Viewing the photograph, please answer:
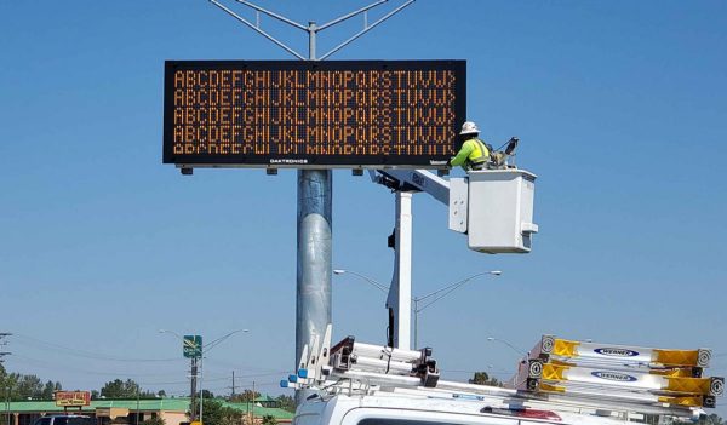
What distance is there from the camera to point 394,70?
61.4 ft

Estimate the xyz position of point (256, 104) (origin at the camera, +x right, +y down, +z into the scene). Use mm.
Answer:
(-1384, -1391, 18828)

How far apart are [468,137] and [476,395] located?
8.12 meters

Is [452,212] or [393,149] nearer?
[452,212]

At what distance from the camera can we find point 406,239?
26250mm

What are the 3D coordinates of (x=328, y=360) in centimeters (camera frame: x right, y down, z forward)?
(-17, 71, 699)

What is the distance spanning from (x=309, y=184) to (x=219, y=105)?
1.90 m

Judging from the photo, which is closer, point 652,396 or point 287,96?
point 652,396

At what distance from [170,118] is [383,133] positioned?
2.75m

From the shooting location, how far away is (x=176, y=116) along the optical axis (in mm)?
18844

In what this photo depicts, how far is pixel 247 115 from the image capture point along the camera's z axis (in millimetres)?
18812

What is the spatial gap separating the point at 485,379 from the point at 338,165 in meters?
8.28

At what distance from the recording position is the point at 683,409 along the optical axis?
6.50m

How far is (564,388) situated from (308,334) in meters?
13.4

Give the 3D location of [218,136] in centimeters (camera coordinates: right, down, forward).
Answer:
(-187, -98, 1881)

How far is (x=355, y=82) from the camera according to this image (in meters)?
18.8

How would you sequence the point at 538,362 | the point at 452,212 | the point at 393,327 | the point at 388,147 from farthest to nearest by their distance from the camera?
the point at 393,327 > the point at 388,147 > the point at 452,212 > the point at 538,362

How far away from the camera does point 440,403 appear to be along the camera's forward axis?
602 centimetres

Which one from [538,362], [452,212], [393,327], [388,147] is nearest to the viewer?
[538,362]

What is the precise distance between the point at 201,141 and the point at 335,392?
41.5ft

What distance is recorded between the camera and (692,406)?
6469 mm

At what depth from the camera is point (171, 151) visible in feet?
61.7

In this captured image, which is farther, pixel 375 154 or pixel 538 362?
pixel 375 154
